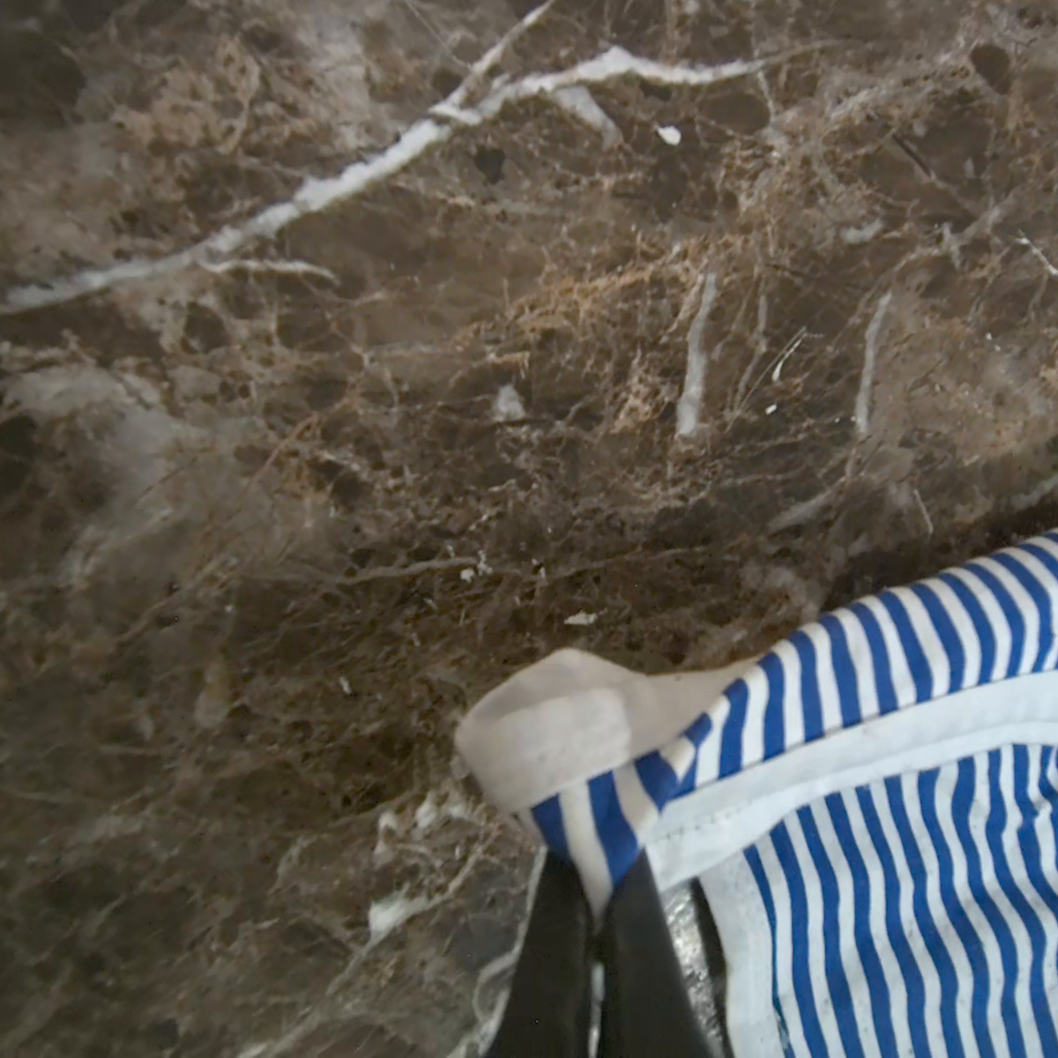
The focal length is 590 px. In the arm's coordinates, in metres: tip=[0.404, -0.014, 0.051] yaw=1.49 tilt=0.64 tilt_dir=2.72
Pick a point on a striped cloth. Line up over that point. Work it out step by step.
Striped cloth: pixel (1056, 809)
Spot straight below the gripper: (552, 791)
Error right in the picture ≈ 0.136 m
Error up in the picture ≈ -0.012 m
Picture right, in the arm's axes = (cos(yaw), sin(yaw)) = (cos(1.49), sin(1.49)) = (0.081, 0.997)
Picture up, in the arm's axes = (-sin(yaw), cos(yaw)) = (-0.997, 0.081)
Move = error right * picture right + error up * picture up = 0.136 * (0.081, 0.997) + (-0.012) * (-0.997, 0.081) = (0.023, 0.135) m
Goal = tip + move = (0.404, -0.014) + (0.023, 0.135) = (0.427, 0.121) m
Length of the move = sqrt(0.023^2 + 0.135^2) = 0.137 m
Lined up already (within 0.02 m)? 0.137 >= 0.02, so no
